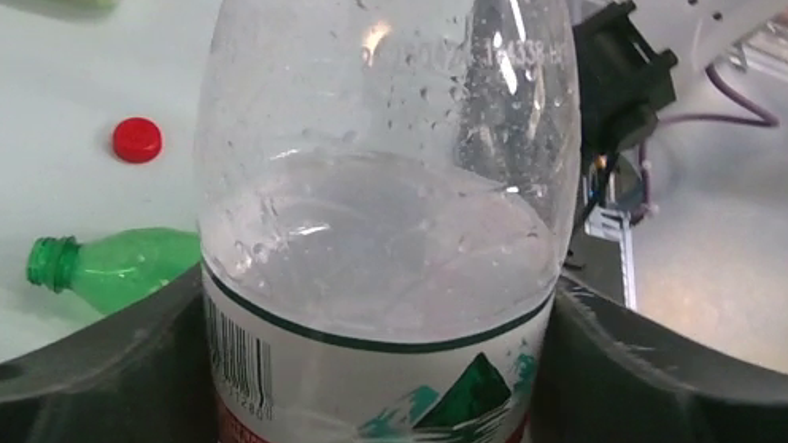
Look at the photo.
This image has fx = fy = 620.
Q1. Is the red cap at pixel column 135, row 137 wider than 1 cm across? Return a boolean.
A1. True

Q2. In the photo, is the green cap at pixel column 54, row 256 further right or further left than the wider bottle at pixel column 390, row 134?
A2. Left

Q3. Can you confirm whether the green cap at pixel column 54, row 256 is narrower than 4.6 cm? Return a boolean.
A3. True

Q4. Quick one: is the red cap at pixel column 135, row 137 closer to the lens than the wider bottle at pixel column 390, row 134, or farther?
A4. Farther

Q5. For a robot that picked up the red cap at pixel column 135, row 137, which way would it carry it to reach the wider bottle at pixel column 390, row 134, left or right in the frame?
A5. Right

